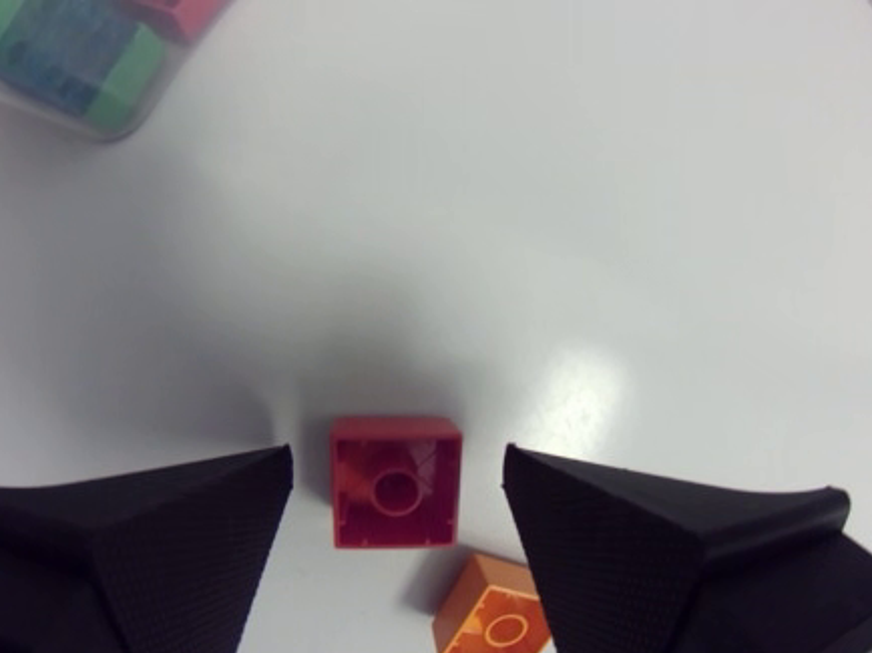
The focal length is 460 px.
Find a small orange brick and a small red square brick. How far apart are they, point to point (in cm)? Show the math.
Small orange brick: pixel (495, 607), depth: about 11.8 cm
Small red square brick: pixel (394, 493), depth: about 11.1 cm
Gap across the image: about 5.1 cm
Depth gap = 11.8 - 11.1 = 0.7 cm
Straight-line distance = sqrt(gap across the image^2 + depth gap^2) = sqrt(5.1^2 + 0.7^2) = 5.1 cm
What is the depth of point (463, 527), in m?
0.134
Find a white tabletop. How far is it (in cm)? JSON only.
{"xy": [585, 240], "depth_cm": 13.1}
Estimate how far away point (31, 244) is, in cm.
11.8
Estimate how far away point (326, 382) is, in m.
0.128
